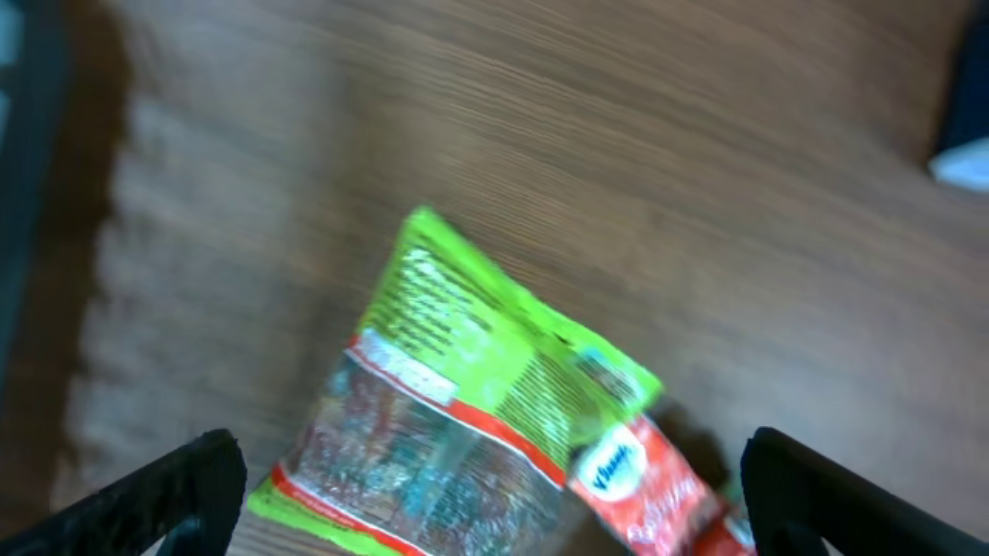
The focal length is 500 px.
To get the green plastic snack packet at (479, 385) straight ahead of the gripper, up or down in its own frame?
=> Down
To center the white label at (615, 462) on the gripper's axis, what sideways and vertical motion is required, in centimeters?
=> Right: 5.9 cm, down: 11.4 cm
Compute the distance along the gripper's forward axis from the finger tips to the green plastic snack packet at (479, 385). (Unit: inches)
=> Approx. 4.2 in
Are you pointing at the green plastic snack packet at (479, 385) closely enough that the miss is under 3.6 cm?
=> No
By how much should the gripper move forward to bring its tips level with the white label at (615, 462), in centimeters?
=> Approx. 10.8 cm
